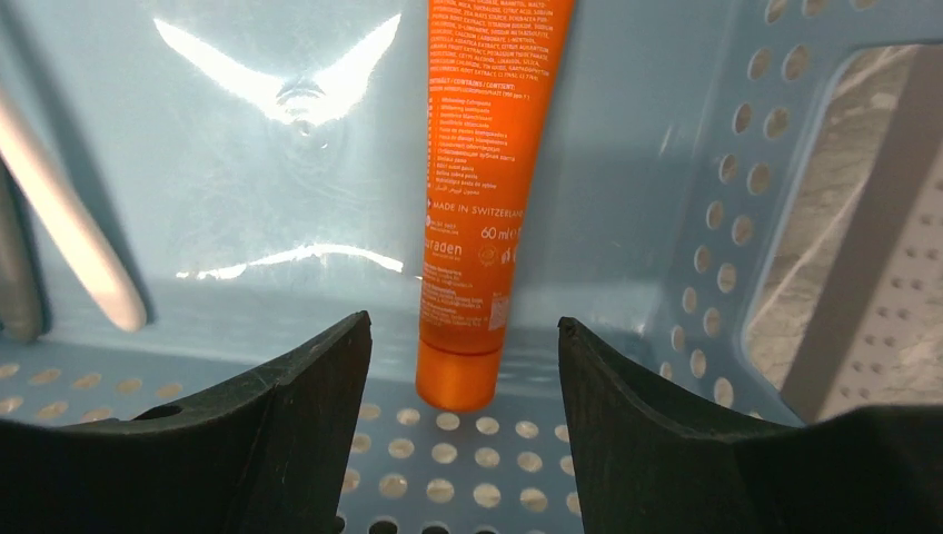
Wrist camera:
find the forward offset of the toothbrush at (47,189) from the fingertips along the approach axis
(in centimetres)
3.8 centimetres
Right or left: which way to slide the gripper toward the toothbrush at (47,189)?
left
